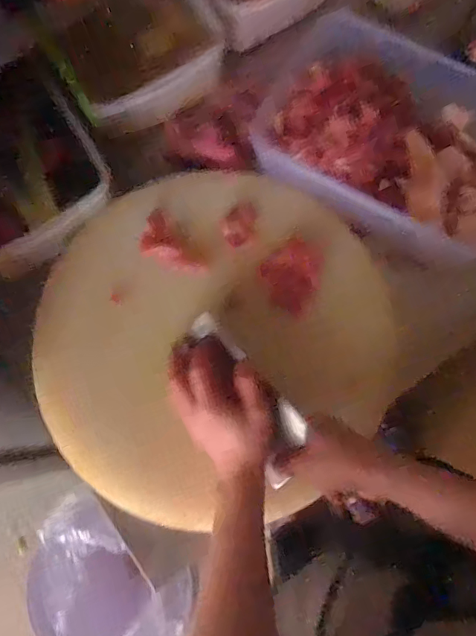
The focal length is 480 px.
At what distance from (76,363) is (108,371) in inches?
1.61

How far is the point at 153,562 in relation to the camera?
2.455ft

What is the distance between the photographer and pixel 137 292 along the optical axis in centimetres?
61.4

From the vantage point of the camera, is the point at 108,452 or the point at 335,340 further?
the point at 335,340

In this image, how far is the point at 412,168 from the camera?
58.3cm

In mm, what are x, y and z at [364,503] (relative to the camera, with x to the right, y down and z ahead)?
(121, 177, 454)

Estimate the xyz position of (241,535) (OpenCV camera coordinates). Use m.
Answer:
(0.003, 0.202, 0.443)

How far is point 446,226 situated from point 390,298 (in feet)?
0.356

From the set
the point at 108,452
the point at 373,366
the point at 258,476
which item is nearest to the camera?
the point at 258,476

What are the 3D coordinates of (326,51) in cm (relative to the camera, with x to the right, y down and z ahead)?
(10.4, -31.6, 56.5)

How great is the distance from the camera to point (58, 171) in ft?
1.830

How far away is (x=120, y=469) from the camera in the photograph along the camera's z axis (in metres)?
0.558

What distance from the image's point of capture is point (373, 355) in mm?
622

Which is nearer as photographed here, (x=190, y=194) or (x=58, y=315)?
(x=58, y=315)

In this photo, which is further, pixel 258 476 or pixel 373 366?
pixel 373 366

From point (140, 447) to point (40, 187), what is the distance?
326 millimetres

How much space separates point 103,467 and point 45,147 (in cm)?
37.2

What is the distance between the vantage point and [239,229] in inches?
22.55

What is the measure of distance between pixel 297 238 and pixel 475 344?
252 mm

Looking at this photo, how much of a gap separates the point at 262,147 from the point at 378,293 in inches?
9.16

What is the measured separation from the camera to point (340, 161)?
1.892 ft

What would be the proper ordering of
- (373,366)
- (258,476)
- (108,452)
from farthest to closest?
(373,366)
(108,452)
(258,476)

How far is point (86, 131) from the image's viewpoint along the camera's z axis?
565 millimetres
